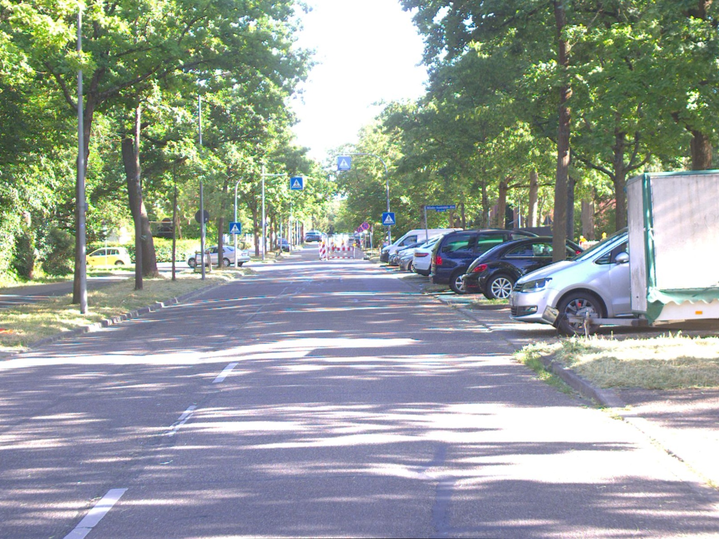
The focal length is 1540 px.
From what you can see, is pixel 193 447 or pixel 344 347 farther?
pixel 344 347

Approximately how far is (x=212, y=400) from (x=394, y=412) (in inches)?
101

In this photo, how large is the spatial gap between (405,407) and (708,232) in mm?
7258

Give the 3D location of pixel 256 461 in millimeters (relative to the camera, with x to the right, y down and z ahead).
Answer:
(-733, 1360, 10959)

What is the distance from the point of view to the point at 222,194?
7459 centimetres

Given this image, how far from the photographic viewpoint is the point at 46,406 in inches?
625

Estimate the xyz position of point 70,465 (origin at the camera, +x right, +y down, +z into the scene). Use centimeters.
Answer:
(-209, 141, 1117)

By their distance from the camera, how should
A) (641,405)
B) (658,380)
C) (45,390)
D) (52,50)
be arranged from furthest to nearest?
(52,50) > (45,390) > (658,380) > (641,405)

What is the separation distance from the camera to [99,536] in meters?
8.25

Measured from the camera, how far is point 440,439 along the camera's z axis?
39.6 feet

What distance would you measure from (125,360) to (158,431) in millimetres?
8569

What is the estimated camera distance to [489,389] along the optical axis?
52.3 ft

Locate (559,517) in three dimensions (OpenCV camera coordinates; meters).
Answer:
(1.13, 1.39, 8.70)

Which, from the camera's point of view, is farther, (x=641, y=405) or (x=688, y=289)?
(x=688, y=289)

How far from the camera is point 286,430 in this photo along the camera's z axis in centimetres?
1267

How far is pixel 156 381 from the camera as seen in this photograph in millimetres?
18379

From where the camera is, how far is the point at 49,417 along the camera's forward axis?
14666 mm

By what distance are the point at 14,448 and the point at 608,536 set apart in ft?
19.5

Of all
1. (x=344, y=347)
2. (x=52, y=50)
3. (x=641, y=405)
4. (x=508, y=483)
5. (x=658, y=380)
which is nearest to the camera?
(x=508, y=483)

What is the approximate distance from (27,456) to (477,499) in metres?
4.17

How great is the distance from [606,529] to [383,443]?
12.0 ft

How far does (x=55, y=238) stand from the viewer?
240 feet
